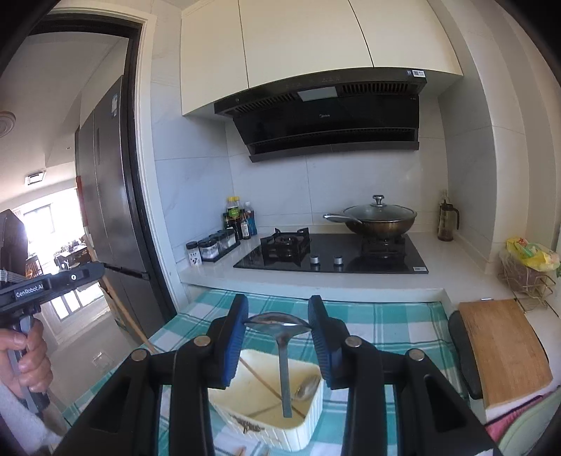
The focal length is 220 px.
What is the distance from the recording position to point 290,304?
655 mm

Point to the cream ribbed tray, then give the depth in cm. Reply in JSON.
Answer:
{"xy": [305, 426], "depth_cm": 20.3}

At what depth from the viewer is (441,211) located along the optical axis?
796 millimetres

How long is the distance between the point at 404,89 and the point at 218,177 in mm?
1033

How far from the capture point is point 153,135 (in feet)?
2.30

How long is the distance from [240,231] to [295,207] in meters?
0.33

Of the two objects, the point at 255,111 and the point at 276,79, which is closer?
the point at 276,79

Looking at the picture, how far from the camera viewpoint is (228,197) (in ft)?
4.04

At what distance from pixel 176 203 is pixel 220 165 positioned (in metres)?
0.41

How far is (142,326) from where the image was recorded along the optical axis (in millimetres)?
1180

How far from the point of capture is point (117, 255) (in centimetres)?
100.8

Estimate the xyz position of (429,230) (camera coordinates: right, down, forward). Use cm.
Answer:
(81.5, -6.3, 94.1)

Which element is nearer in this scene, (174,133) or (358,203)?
(174,133)

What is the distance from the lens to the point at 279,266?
0.82 m

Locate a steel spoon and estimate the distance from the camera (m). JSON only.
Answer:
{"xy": [280, 336], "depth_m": 0.115}

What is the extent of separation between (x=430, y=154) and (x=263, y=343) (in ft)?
3.65

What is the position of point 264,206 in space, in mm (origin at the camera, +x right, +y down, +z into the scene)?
(-74, -215, 1251)

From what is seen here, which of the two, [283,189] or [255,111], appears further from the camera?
[283,189]

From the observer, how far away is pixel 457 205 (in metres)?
0.72
